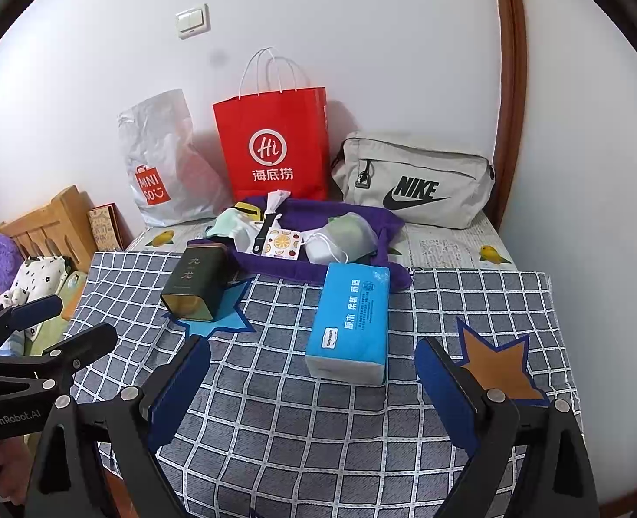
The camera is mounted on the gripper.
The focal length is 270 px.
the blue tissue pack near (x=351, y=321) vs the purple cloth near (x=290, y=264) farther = purple cloth
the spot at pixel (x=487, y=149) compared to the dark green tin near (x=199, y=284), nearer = dark green tin near (x=199, y=284)
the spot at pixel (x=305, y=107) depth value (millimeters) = 471
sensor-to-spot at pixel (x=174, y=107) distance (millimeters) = 437
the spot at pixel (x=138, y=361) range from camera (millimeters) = 314
